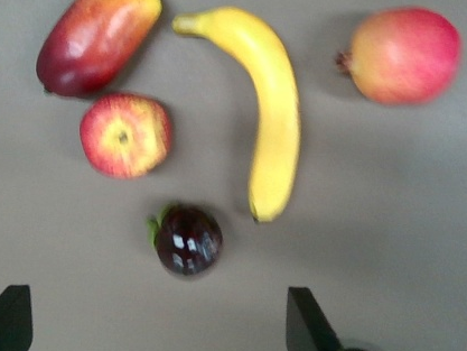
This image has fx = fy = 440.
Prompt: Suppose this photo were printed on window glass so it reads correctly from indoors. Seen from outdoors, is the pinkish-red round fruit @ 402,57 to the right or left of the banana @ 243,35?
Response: left

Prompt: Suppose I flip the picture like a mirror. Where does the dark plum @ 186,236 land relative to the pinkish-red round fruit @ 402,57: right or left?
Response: right

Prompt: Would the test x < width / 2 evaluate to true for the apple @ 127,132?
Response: yes

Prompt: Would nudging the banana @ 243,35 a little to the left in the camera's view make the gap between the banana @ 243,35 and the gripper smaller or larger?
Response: smaller

